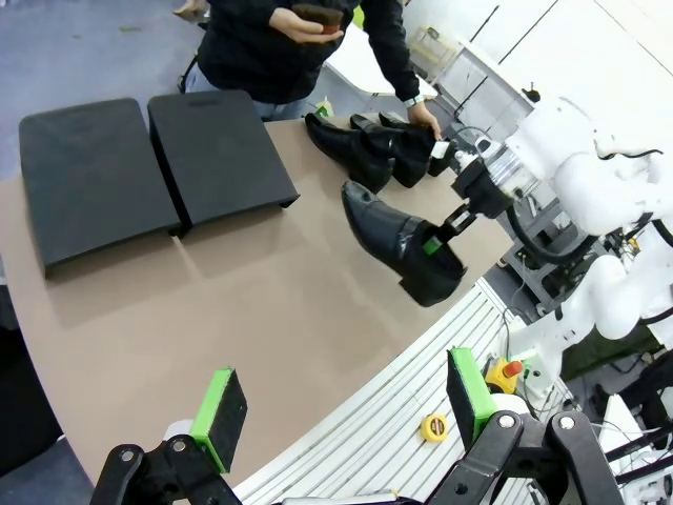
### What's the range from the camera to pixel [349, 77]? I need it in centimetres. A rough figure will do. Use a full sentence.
The range from the camera to pixel [349, 77] is 125 cm.

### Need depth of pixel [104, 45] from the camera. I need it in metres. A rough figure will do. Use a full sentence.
The z-distance from the camera to pixel [104, 45] is 2.06 m.

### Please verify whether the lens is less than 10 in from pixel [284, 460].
No.

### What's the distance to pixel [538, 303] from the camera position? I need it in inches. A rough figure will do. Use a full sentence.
Pixel [538, 303] sits 102 in from the camera.

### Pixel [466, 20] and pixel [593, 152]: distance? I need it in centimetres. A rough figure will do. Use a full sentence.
Measured in 3D, the distance from pixel [466, 20] to pixel [593, 152] is 358 cm.

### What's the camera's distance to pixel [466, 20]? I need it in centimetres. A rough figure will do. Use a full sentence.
Pixel [466, 20] is at a depth of 315 cm.

